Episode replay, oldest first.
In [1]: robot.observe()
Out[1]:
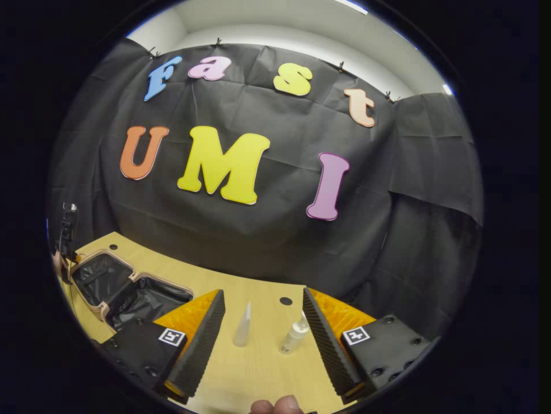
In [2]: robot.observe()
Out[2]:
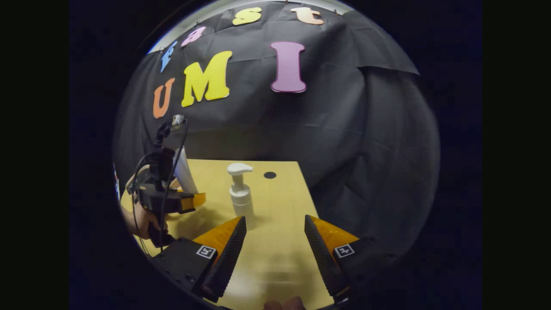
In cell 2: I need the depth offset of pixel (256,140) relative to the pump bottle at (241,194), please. 0.458 m more distance.
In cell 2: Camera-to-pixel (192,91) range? Approximately 0.605 m.
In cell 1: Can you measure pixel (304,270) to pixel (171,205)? About 0.728 m, straight-line.
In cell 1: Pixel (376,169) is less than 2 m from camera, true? Yes.
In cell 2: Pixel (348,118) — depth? 0.668 m, roughly.
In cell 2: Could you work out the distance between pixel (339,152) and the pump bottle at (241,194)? Just about 0.686 m.
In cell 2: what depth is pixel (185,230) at 0.317 m.
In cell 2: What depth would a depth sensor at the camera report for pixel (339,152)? Somewhere near 0.770 m.
